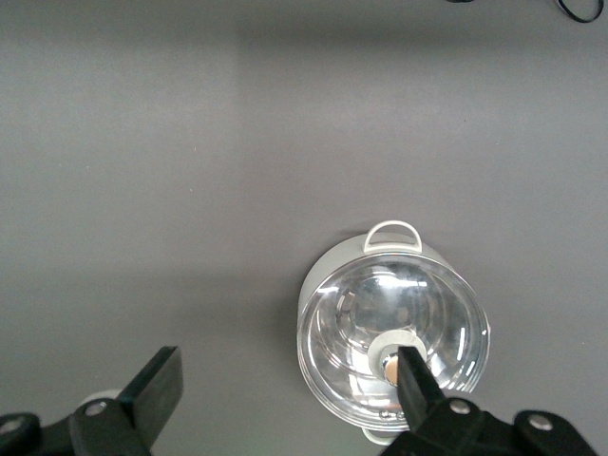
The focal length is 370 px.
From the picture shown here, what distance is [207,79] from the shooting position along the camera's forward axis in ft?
1.764

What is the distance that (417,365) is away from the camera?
0.130 meters

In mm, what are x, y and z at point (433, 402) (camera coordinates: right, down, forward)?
(39, 53, 112)

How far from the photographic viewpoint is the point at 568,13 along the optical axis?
0.515m

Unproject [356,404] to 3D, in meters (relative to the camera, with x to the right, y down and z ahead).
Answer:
(0.065, 0.228, 0.476)

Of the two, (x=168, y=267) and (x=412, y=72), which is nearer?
(x=412, y=72)

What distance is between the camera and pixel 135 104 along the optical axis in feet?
1.787

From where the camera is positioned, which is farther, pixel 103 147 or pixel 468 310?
pixel 103 147

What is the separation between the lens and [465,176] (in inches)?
21.82

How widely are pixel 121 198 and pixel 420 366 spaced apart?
55.7 centimetres

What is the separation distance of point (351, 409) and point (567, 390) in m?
0.405

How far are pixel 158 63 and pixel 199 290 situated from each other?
1.145 ft

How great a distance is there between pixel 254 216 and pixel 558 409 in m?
0.604

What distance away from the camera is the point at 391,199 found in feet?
1.844

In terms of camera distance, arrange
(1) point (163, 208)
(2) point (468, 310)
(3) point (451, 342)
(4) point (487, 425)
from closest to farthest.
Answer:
1. (4) point (487, 425)
2. (2) point (468, 310)
3. (3) point (451, 342)
4. (1) point (163, 208)

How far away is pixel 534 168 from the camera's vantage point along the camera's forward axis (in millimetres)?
550

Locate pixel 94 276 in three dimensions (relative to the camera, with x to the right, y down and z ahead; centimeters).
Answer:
(-34.3, 7.7, 59.0)

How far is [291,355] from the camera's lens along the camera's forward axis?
1.992 ft

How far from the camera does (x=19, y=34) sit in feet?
1.741

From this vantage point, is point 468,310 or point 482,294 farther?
point 482,294

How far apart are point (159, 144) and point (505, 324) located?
61.6 cm

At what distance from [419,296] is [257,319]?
0.844 feet

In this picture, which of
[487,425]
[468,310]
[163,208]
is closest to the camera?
[487,425]
